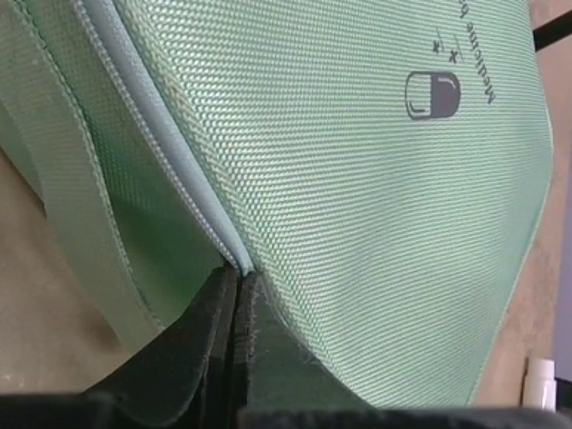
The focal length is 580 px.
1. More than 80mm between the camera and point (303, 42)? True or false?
true
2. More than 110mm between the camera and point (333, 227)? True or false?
true
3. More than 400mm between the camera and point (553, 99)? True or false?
true
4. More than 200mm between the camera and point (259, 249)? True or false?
false
